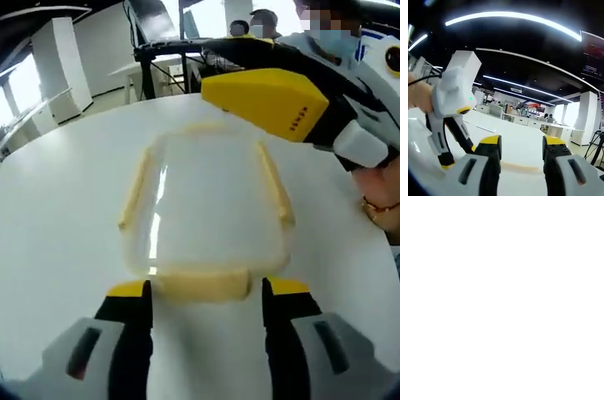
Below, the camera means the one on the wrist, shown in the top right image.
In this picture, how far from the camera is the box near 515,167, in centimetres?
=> 18.4 cm.
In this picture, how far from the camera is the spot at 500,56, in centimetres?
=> 309.7 cm.
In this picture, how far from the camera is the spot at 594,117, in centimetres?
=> 230.8 cm.
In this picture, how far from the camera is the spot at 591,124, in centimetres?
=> 227.7 cm.
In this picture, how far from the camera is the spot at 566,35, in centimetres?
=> 128.5 cm.
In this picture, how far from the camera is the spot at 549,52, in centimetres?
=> 212.9 cm.
